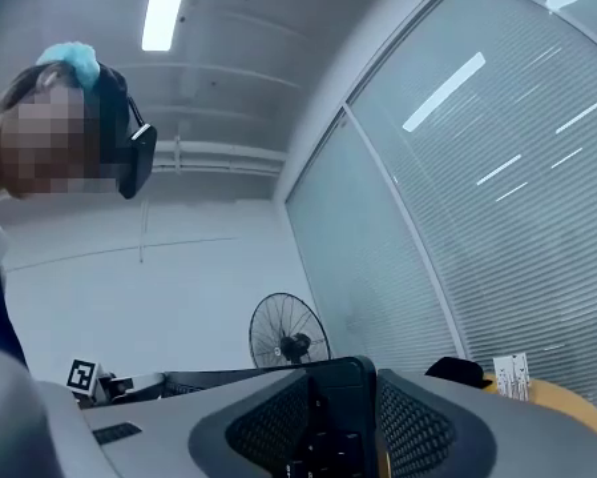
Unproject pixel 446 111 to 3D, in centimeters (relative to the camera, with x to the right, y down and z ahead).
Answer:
(57.4, -56.8, 64.1)

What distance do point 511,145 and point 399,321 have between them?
2.993 feet

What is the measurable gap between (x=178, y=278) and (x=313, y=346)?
118.9 centimetres

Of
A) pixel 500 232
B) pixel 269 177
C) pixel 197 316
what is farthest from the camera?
pixel 269 177

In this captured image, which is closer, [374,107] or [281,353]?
[374,107]

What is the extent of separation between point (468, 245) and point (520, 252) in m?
0.193

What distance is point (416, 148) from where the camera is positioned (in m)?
0.781

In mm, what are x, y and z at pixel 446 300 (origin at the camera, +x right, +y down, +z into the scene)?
(599, 243, 654)

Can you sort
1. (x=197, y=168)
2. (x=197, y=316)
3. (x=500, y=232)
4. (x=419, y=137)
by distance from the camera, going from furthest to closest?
1. (x=197, y=168)
2. (x=197, y=316)
3. (x=419, y=137)
4. (x=500, y=232)

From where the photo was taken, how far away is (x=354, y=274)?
3.864 feet

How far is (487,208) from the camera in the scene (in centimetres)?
52.0

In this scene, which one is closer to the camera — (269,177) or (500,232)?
(500,232)

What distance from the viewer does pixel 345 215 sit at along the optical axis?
4.099 ft

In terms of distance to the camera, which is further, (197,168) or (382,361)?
(197,168)

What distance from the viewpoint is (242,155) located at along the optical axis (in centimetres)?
183.8

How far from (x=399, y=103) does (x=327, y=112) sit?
63.7 centimetres

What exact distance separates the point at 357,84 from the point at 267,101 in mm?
1387

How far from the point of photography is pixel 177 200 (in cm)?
193.4

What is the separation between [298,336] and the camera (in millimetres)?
1257

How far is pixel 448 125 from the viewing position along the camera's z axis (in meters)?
0.637

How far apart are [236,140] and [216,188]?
0.603m

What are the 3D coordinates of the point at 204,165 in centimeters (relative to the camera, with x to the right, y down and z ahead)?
(-85.3, -65.6, 178.5)

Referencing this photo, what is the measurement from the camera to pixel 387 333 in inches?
36.79
